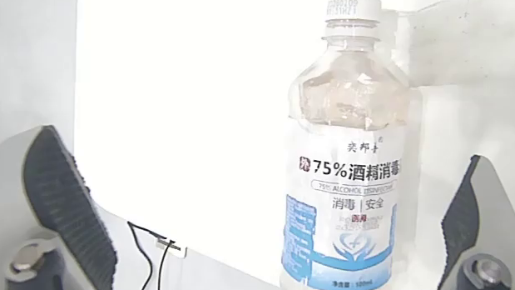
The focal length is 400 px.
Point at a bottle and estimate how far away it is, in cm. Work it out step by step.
Position in the image: (348, 103)
Endpoints: (287, 159), (402, 165)
Span in the image = sqrt((402 - 287)^2 + (165 - 159)^2) = 115 px
Actual span: about 6.1 cm
Depth = focal length * actual span / span in the image = 400 * 6.1 / 115 = 21.2 cm
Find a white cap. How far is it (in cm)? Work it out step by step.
Position in the image: (340, 8)
Endpoints: (327, 8), (380, 9)
Span in the image = sqrt((380 - 327)^2 + (9 - 8)^2) = 53 px
Actual span: about 2.6 cm
Depth = focal length * actual span / span in the image = 400 * 2.6 / 53 = 19.6 cm
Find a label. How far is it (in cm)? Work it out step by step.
Position in the image: (344, 173)
Endpoints: (286, 204), (396, 211)
Span in the image = sqrt((396 - 286)^2 + (211 - 204)^2) = 110 px
Actual span: about 5.9 cm
Depth = focal length * actual span / span in the image = 400 * 5.9 / 110 = 21.5 cm
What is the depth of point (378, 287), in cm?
22.0
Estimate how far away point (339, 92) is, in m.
0.198
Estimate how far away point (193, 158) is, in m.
0.315
